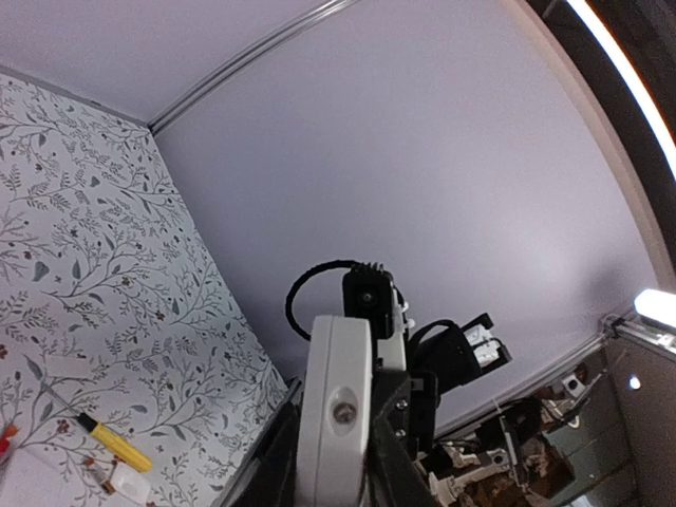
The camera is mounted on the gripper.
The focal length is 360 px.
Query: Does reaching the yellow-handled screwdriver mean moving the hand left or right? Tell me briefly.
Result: Left, as far as I can tell.
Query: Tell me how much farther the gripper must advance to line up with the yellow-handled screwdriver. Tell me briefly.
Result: 0.112 metres more.
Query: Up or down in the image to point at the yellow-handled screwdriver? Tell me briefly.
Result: Should be down.
